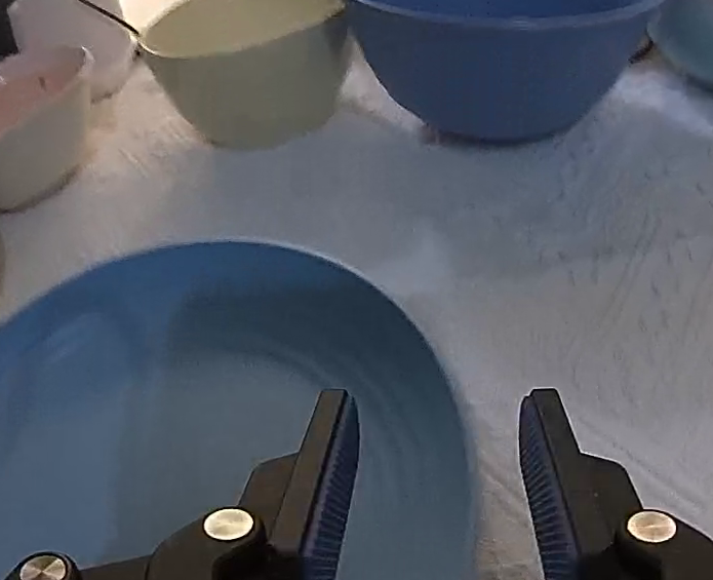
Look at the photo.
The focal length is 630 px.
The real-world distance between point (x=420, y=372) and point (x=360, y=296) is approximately 3.4 centimetres.
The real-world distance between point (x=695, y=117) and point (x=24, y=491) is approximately 34.2 centimetres.
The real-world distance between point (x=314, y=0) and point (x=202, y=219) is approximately 15.0 centimetres.
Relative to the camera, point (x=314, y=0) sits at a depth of 33.9 centimetres.
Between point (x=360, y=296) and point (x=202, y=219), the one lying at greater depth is point (x=202, y=219).
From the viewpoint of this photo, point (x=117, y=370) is 21.8 centimetres away.
